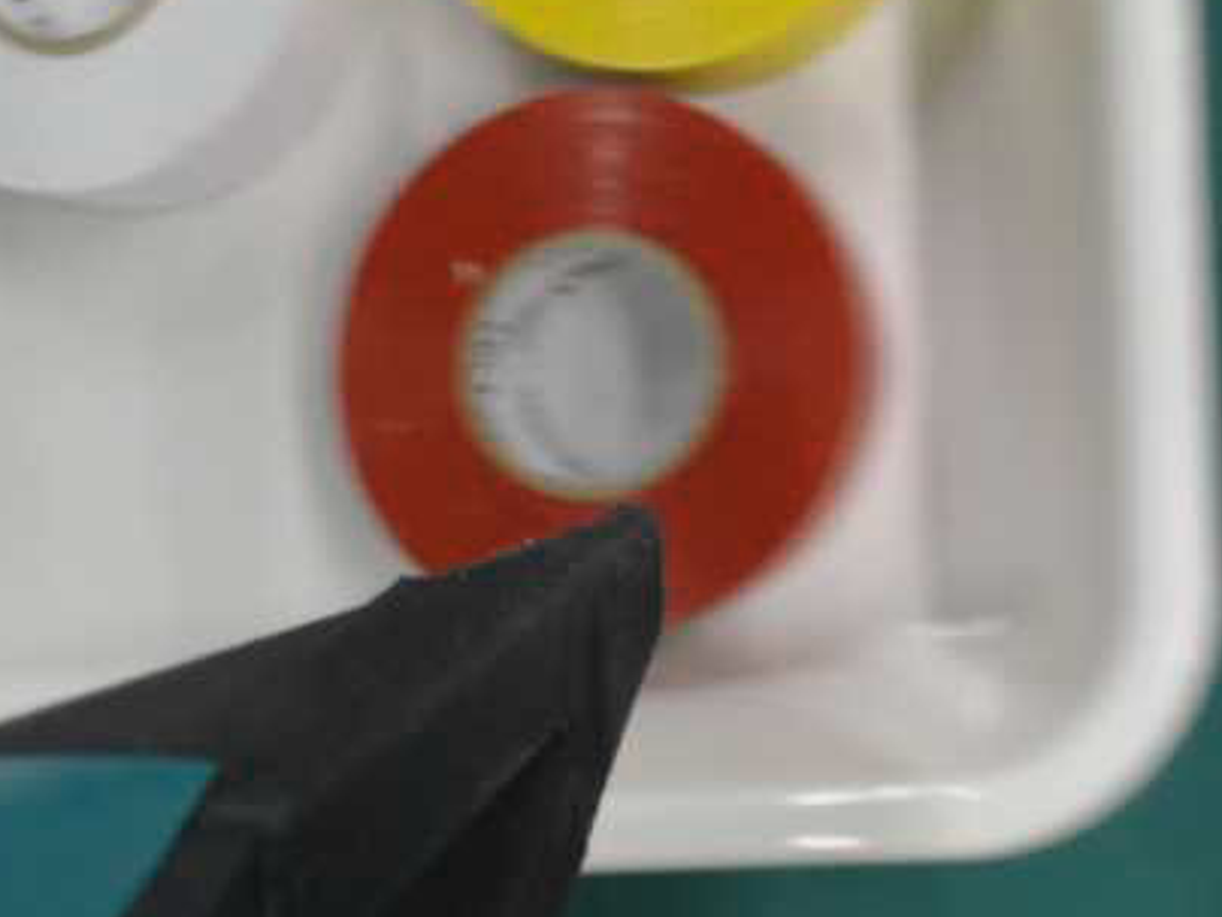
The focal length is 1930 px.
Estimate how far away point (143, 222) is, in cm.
29.2
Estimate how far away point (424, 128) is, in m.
0.285
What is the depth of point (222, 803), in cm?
9.4
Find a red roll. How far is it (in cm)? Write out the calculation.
Location: (624, 210)
Edge pixels: (356, 292), (865, 398)
Span in the image = sqrt((865 - 356)**2 + (398 - 292)**2) = 520 px
Physical span ~ 7.3 cm
Depth = focal length * physical span / span in the image = 1930 * 7.3 / 520 = 27.1 cm
